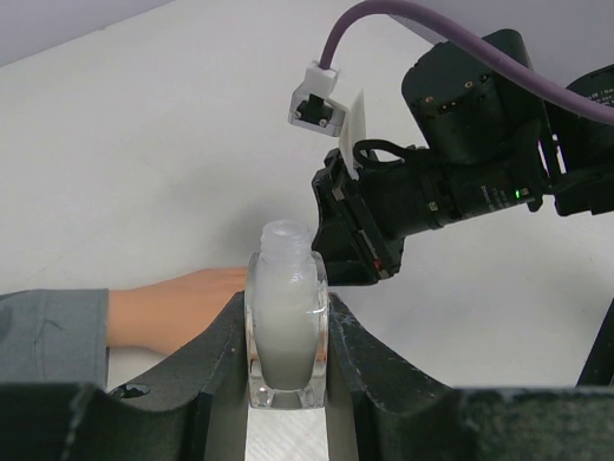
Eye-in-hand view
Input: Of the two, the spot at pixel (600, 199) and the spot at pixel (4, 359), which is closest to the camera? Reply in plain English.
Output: The spot at pixel (600, 199) is nearer the lens.
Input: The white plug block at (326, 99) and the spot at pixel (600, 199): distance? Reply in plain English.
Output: Just about 173 mm.
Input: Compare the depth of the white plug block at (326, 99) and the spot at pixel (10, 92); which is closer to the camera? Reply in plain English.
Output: Closer: the white plug block at (326, 99)
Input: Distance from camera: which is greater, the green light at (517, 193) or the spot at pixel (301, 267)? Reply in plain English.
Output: It would be the green light at (517, 193).
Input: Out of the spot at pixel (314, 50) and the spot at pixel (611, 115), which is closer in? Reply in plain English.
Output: the spot at pixel (611, 115)
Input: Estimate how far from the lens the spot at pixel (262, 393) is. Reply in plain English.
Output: The depth is 121 mm.
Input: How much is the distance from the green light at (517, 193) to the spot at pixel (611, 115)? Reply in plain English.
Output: Best guess: 79 mm.
